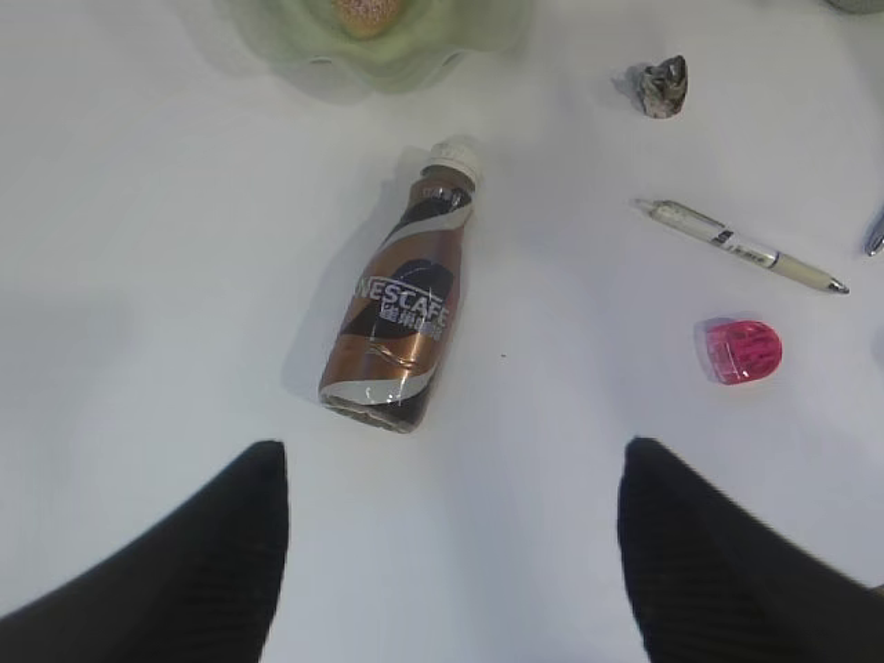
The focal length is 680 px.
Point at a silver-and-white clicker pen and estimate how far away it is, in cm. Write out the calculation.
Position in the image: (673, 214)
Endpoints: (640, 200), (847, 292)
Span in pixels = √((847 - 640)² + (292 - 200)²) = 227 px
True span ≈ 14.7 cm
Distance from the camera = focal length · true span / span in pixels = 680 · 14.7 / 227 = 44.0 cm
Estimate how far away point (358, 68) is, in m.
0.431
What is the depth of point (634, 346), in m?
0.425
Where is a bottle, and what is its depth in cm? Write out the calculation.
Position in the image: (388, 352)
Endpoints: (369, 264), (459, 296)
Span in pixels = √((459 - 369)² + (296 - 264)²) = 96 px
True span ≈ 5.1 cm
Distance from the camera = focal length · true span / span in pixels = 680 · 5.1 / 96 = 36.1 cm
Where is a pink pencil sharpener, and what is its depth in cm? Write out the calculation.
Position in the image: (743, 348)
Endpoints: (739, 322), (751, 380)
Span in pixels = √((751 - 739)² + (380 - 322)²) = 59 px
True span ≈ 3.6 cm
Distance from the camera = focal length · true span / span in pixels = 680 · 3.6 / 59 = 41.5 cm
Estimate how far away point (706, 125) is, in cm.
46.2
